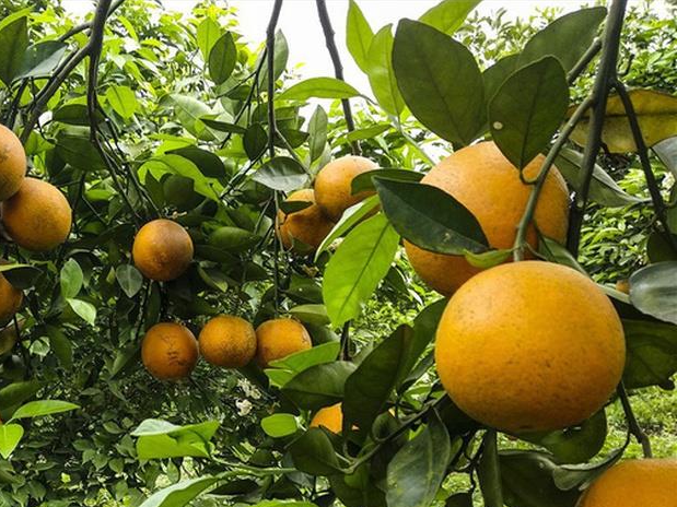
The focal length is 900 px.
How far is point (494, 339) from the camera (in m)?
0.366
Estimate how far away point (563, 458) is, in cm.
49.3
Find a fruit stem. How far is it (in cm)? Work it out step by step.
Position in the image: (544, 175)
Opposite edges: (513, 258), (590, 96)
Apparent size = sqrt((590 - 513)**2 + (258 - 96)**2) = 179 px
True size ~ 7.7 cm
Depth = focal length * true size / apparent size = 900 * 7.7 / 179 = 38.7 cm
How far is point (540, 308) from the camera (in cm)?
36.2
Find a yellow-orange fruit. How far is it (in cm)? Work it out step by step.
Position in the image: (530, 346)
Opposite edges: (434, 346), (625, 349)
Apparent size = sqrt((625 - 434)**2 + (349 - 346)**2) = 191 px
True size ~ 7.7 cm
Depth = focal length * true size / apparent size = 900 * 7.7 / 191 = 36.3 cm
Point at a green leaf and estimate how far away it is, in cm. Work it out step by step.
Position in the image: (439, 82)
Opposite edges: (403, 20), (473, 141)
Apparent size = sqrt((473 - 403)**2 + (141 - 20)**2) = 140 px
True size ~ 7.0 cm
Depth = focal length * true size / apparent size = 900 * 7.0 / 140 = 45.0 cm
